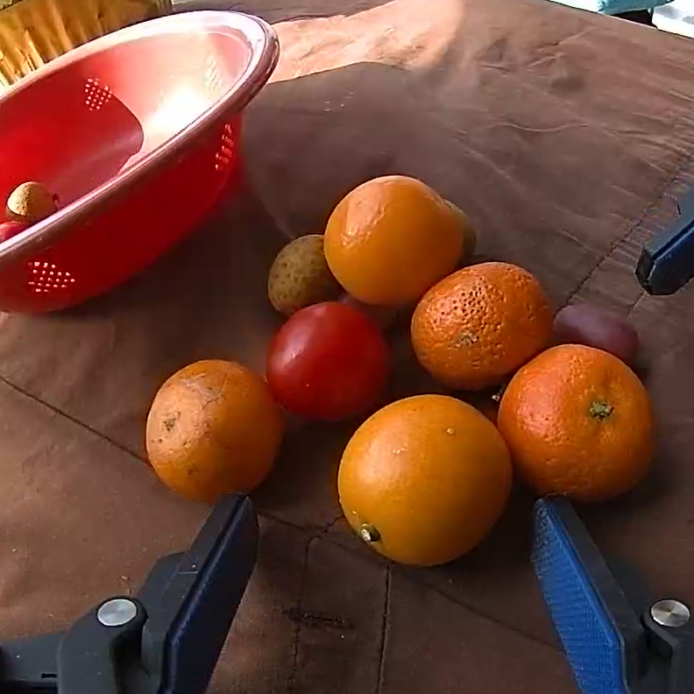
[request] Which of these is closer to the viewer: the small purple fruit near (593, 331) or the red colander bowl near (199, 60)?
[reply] The small purple fruit
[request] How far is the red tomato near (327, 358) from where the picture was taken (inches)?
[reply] ~5.1 in
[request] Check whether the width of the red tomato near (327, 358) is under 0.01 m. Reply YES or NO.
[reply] NO
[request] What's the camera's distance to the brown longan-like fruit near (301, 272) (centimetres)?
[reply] ~15.8 cm
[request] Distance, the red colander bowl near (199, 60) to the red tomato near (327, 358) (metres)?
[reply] ~0.196 m
